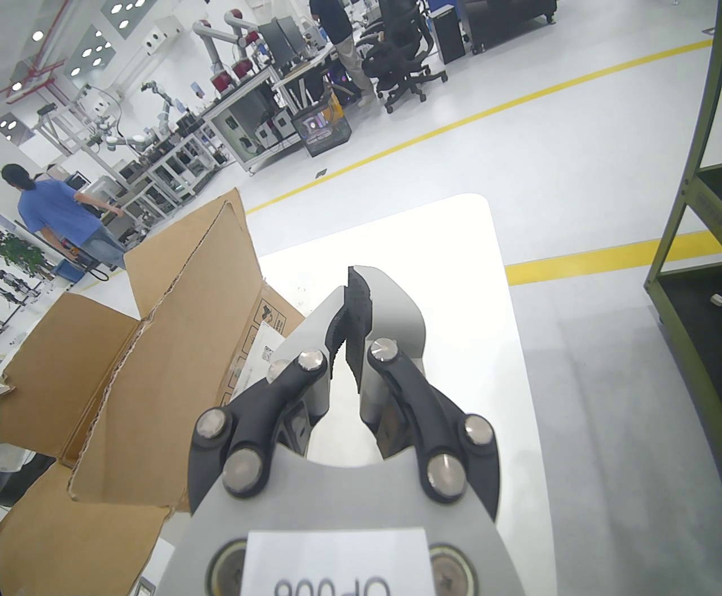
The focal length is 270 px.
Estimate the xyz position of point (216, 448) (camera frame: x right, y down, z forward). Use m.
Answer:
(-0.032, 0.039, 0.063)

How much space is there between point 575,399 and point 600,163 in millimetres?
1056

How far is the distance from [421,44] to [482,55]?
0.618 m

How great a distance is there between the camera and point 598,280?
0.847 metres

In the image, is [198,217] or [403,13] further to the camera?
[403,13]

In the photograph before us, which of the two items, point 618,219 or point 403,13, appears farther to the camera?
point 403,13

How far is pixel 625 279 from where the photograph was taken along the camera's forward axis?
809 mm

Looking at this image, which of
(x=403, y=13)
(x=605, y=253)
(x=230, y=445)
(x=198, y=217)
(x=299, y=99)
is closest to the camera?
(x=230, y=445)

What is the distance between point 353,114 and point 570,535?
3448mm

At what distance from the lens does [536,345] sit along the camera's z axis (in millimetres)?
834

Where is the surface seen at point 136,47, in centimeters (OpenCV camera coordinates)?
(-356.5, -397.9, 408.8)

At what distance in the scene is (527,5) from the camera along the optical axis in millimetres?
2022

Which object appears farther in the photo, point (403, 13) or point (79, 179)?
point (79, 179)

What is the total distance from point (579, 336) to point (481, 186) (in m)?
0.887

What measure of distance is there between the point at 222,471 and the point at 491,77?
2.777 m

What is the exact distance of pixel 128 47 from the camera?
4.098m

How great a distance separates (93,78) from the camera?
14.347 ft

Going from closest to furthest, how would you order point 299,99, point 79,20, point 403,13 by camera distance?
1. point 403,13
2. point 299,99
3. point 79,20

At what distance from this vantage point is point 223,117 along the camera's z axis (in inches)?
120.20

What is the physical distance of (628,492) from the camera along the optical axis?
54.3 centimetres

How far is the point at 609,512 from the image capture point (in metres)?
0.541

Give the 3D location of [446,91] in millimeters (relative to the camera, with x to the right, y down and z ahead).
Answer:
(802, -1649, 2200)

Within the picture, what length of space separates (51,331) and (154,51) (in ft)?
19.765
